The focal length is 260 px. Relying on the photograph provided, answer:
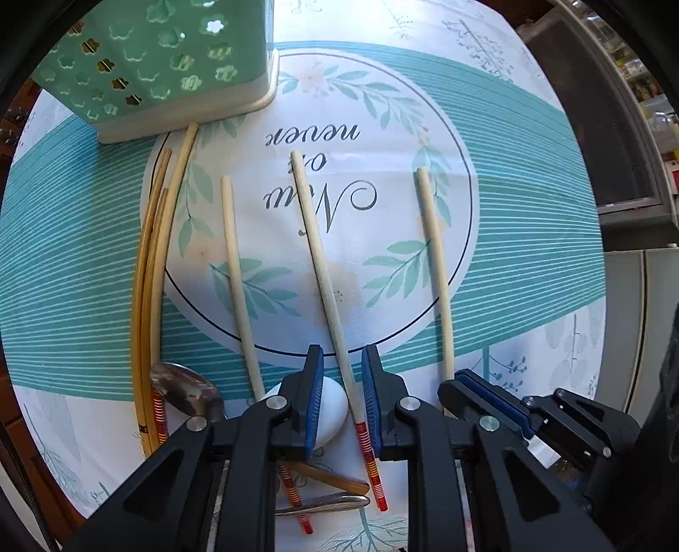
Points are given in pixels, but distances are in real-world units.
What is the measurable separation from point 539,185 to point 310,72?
0.672 ft

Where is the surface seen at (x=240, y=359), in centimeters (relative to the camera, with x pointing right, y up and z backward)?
(-5.3, -3.9, -13.2)

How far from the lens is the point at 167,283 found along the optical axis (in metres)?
0.124

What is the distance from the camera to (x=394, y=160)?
0.143m

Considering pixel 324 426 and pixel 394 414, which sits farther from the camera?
pixel 324 426

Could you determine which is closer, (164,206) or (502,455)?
(502,455)

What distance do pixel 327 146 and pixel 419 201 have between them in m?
0.063

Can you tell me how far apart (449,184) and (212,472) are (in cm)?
18.9

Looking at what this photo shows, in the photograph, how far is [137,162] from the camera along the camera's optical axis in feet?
0.384

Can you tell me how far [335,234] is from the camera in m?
0.138

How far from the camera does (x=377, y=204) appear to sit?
0.142 m

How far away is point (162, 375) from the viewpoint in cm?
10.8

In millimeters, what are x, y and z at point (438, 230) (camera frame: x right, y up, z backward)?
(59, 34, -144)

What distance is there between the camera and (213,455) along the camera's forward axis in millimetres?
62

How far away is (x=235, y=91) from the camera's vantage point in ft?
0.344

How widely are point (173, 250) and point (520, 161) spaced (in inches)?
10.28

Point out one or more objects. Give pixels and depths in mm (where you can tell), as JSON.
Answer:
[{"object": "white ceramic spoon", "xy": [333, 410], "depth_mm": 126}, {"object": "pale chopstick", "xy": [323, 272], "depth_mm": 135}, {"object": "dark cabinet", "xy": [594, 128]}, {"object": "green perforated utensil holder", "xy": [161, 64]}, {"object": "metal spoon", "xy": [187, 391], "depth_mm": 111}]
